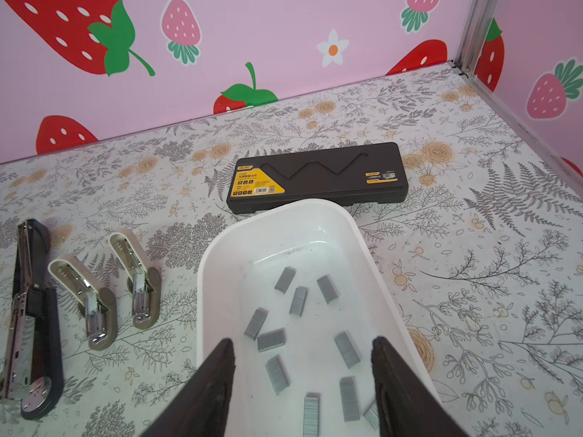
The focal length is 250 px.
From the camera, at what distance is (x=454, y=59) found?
20.02 inches

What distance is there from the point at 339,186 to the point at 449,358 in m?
0.207

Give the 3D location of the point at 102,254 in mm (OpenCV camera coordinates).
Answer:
(-279, 50, 379)

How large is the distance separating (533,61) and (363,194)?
36.0 cm

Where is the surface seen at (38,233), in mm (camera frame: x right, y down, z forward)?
(-398, 22, 406)

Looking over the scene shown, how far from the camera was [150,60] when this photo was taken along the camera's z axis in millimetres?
485

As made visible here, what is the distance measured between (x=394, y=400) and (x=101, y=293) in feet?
1.173

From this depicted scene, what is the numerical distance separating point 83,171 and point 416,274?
0.625 meters

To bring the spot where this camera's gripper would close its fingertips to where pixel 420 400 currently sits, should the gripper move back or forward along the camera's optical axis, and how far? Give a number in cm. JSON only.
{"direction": "back", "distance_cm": 3.2}

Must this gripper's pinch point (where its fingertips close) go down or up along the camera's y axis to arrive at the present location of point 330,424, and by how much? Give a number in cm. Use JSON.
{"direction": "down", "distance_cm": 11.6}

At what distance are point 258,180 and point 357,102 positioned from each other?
25.5 cm

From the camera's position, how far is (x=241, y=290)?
0.293 m

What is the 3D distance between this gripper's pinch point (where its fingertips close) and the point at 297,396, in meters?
0.167

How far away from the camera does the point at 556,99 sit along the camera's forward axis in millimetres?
340

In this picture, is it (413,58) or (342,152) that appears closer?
(342,152)

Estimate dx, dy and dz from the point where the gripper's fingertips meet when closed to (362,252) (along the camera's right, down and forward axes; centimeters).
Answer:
(6.1, -1.9, 12.7)

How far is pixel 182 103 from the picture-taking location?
549 mm

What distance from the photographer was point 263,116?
19.57 inches

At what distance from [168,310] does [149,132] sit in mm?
406

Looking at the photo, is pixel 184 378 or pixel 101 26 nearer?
pixel 184 378

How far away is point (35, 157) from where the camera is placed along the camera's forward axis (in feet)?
1.939

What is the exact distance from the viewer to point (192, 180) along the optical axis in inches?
16.91

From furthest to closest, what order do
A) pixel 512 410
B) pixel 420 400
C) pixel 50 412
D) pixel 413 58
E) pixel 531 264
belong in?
1. pixel 413 58
2. pixel 50 412
3. pixel 531 264
4. pixel 512 410
5. pixel 420 400

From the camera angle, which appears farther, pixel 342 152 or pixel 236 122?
pixel 236 122

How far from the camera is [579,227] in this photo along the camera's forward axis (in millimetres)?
255

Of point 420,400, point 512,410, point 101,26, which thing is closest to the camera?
point 420,400

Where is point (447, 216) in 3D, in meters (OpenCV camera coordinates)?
(0.195, -0.003, 0.295)
